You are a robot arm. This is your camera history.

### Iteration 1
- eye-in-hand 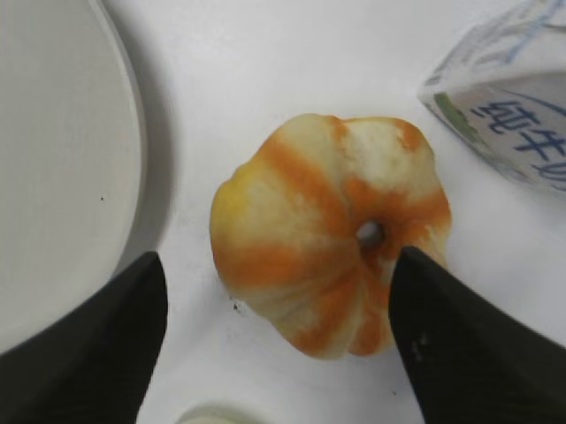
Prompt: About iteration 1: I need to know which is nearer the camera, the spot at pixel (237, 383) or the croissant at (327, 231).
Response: The croissant at (327, 231).

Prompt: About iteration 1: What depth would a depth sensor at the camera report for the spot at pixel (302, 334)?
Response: Approximately 15.8 centimetres.


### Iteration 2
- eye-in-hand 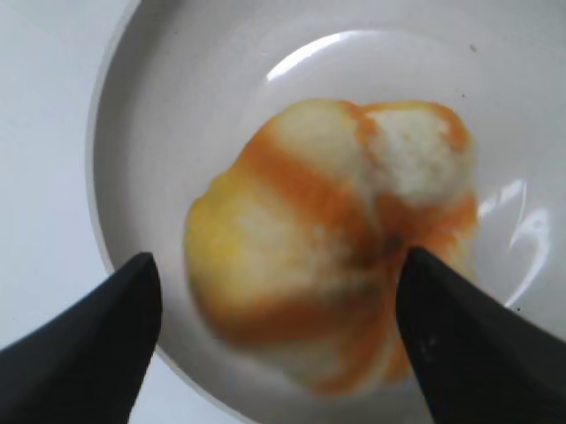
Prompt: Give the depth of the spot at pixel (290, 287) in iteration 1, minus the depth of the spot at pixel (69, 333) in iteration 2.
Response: 6.9 centimetres.


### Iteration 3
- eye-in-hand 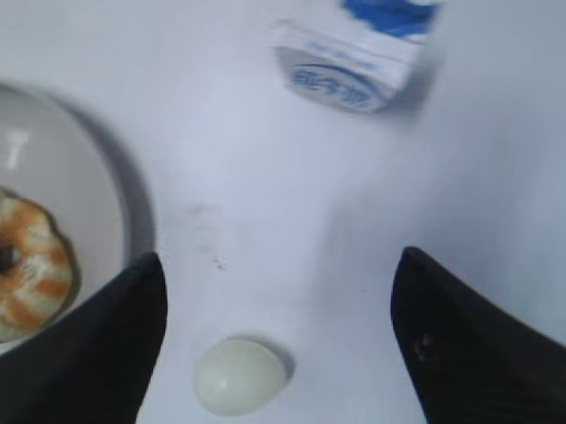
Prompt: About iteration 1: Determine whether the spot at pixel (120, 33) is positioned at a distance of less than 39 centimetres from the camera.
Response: Yes.

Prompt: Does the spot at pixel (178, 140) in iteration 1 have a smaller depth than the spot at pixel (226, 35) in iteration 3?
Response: Yes.

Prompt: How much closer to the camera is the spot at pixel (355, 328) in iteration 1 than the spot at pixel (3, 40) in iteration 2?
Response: 3.6 centimetres.

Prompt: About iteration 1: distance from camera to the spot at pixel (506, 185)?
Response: Approximately 19.1 centimetres.

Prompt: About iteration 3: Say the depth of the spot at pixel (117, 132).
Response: Approximately 31.8 centimetres.

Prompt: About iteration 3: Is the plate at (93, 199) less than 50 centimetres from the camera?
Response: Yes.

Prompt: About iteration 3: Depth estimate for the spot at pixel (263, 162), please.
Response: Approximately 30.5 centimetres.

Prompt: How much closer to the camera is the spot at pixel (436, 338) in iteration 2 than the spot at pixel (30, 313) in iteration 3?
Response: 20.9 centimetres.

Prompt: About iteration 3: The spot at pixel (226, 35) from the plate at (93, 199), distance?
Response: Approximately 14.9 centimetres.

